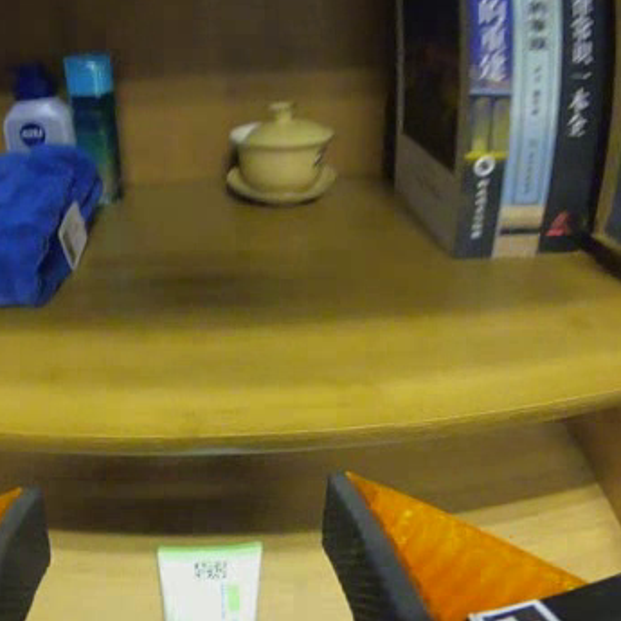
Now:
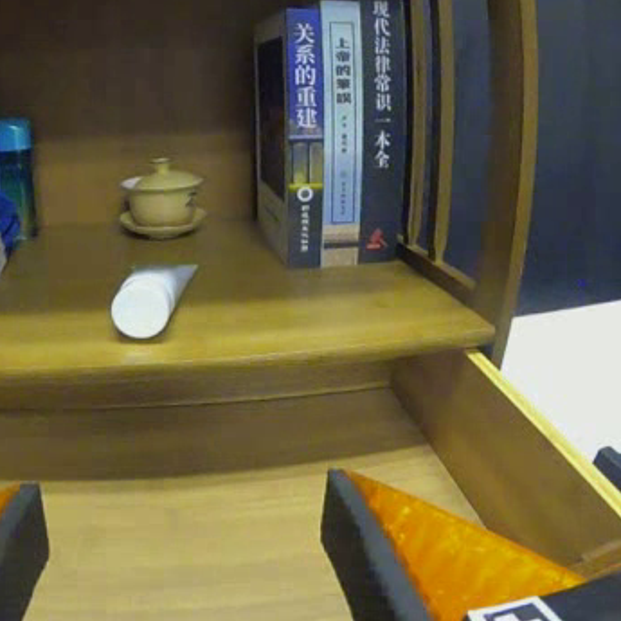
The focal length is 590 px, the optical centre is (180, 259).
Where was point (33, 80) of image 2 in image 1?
[113, 8]
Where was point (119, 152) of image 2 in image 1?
[225, 93]
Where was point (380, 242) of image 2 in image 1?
[564, 228]
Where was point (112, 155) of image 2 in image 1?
[216, 97]
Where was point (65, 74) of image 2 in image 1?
[155, 0]
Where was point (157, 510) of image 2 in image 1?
[285, 580]
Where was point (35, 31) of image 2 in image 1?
out of view
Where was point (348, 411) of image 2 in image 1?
[507, 437]
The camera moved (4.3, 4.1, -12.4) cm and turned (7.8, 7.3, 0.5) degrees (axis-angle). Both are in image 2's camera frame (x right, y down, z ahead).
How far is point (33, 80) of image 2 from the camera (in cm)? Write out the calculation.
Match in image 1: (113, 8)
Lens distortion: too large to triangulate
Depth ≈ 63.7 cm
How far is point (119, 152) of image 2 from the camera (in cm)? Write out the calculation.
Match in image 1: (225, 93)
Lens distortion: too large to triangulate
Depth ≈ 67.4 cm
